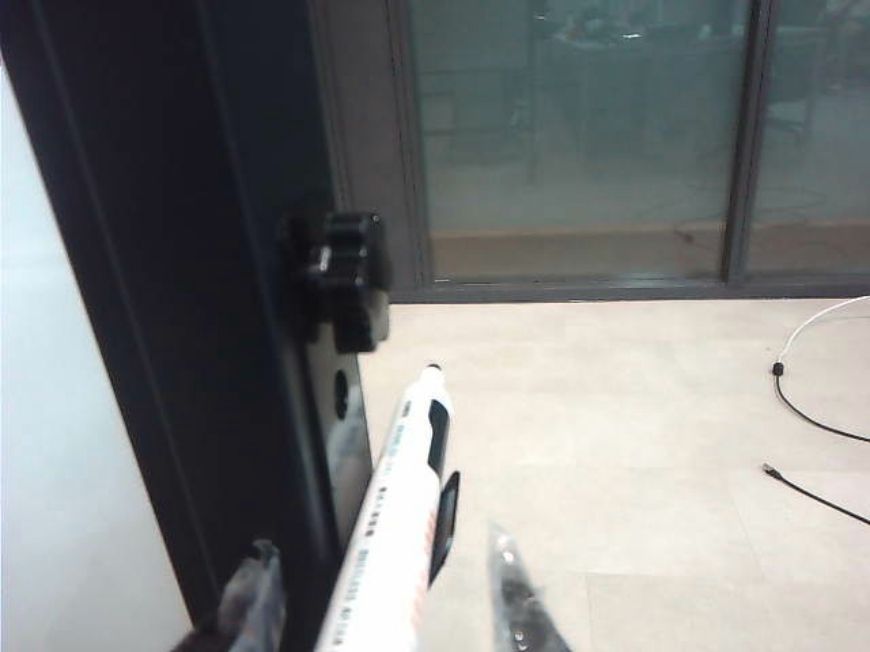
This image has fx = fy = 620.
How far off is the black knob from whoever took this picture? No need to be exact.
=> 4 in
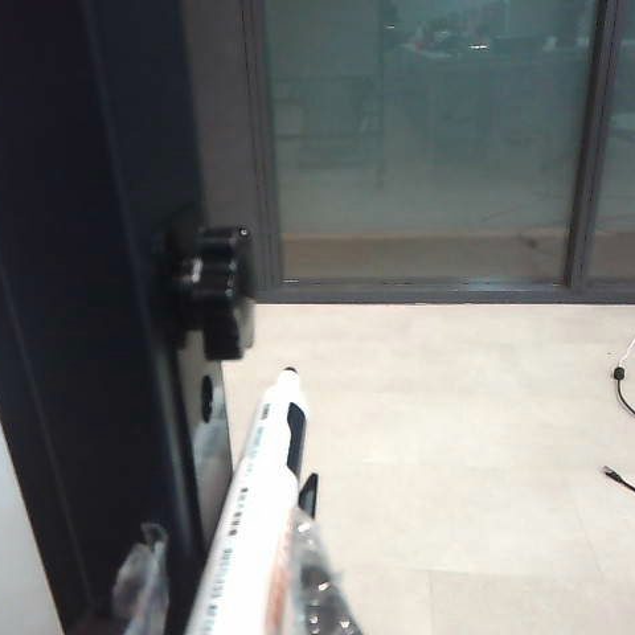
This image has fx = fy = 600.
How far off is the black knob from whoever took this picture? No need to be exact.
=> 4 in
